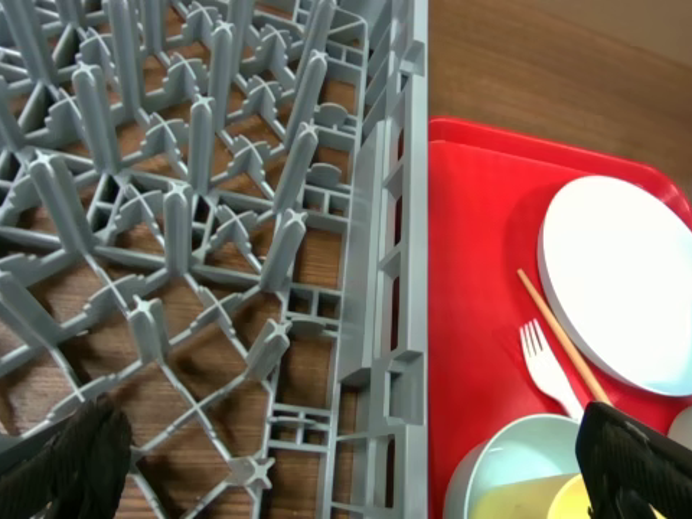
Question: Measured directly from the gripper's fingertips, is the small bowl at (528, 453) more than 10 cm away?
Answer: Yep.

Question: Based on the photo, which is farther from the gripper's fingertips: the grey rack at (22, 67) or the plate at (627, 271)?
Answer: The plate.

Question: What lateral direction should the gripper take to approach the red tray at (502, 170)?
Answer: Right.

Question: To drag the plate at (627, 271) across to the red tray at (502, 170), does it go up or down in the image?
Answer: Up.

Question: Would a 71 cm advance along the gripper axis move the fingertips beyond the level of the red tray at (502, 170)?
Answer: Yep.

